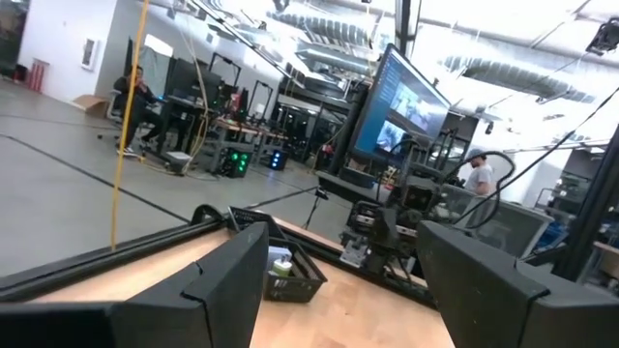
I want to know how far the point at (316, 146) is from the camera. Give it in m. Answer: 6.07 meters
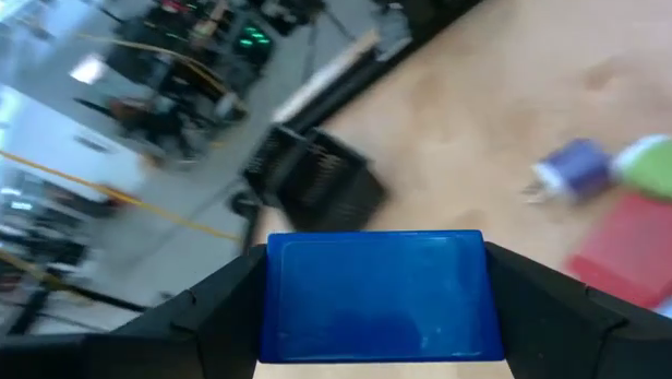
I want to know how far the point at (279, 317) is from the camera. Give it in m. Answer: 0.09 meters
